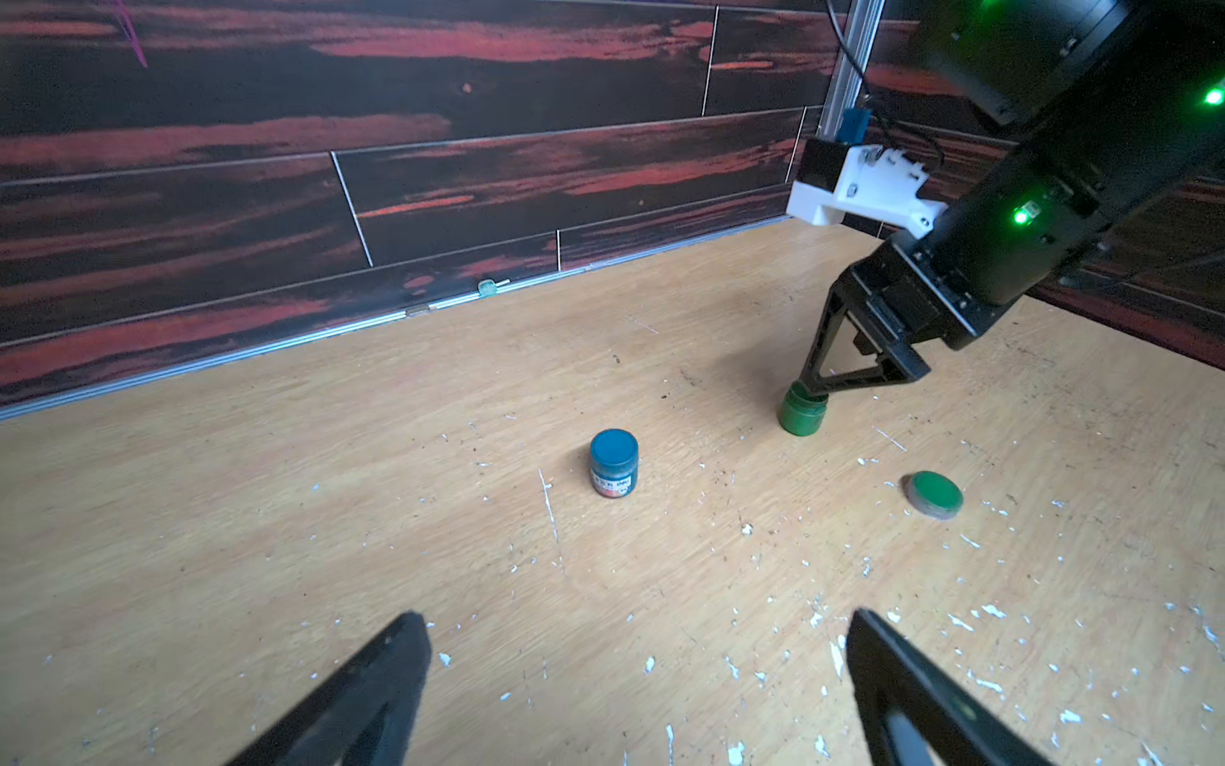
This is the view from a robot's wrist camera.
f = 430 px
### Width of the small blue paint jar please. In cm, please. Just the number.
3.2

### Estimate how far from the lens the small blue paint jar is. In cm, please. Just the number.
29.4

